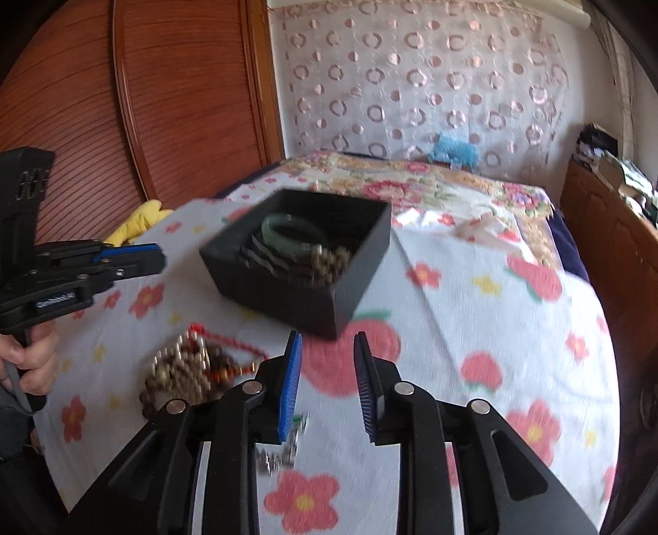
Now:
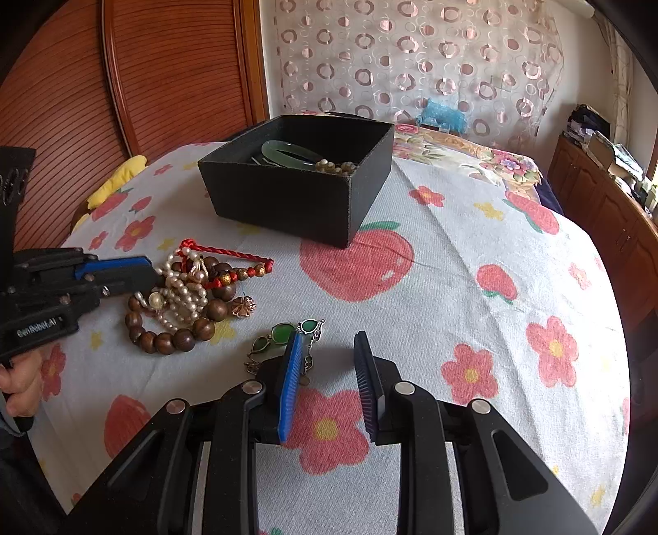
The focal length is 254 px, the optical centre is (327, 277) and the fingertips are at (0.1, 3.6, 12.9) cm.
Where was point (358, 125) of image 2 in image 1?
[356, 202]
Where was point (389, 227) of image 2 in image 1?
[380, 317]
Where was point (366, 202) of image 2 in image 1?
[358, 292]
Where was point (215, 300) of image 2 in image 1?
[217, 389]
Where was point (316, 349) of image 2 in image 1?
[301, 440]
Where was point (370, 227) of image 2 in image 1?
[362, 317]
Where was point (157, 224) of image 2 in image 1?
[167, 294]
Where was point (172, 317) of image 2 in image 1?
[178, 393]
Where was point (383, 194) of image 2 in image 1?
[379, 274]
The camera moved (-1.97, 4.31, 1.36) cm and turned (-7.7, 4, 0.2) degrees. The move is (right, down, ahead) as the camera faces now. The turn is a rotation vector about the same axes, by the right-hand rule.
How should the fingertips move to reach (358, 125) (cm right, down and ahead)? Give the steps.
Match in image 1: (356, 202)
Lens distortion: too large to triangulate
Depth by eye ≈ 21.3 cm
Right of the camera ≈ 3.0 cm
Down from the camera ≈ -14.7 cm
Offset = (right, down, depth) − fingertips = (3.0, -14.7, 21.3) − (0.1, 3.6, 12.9) = (2.9, -18.3, 8.4) cm
Between the fingers? no
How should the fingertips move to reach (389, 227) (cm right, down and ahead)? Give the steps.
Match in image 1: (380, 317)
Lens distortion: small
With the camera's turn undone = (380, 317) rotated by (7.7, -4, -0.2) degrees = (361, 282)
Parallax in y = 282 − 227 = 55 px
Pixels from centre = 282 − 277 = 5 px
Depth = (focal length × move down − pixels from centre × move ahead) ÷ parallax = (254 × 4.31 − 5 × 1.36) ÷ 55 = (1094.74 − 6.8) ÷ 55 = 1087.94 ÷ 55 = 19.8 cm
Right of the camera ≈ 5.0 cm
Down from the camera ≈ -4.0 cm
Offset = (right, down, depth) − fingertips = (5.0, -4.0, 19.8) − (0.1, 3.6, 12.9) = (4.9, -7.6, 6.9) cm
Between the fingers? no
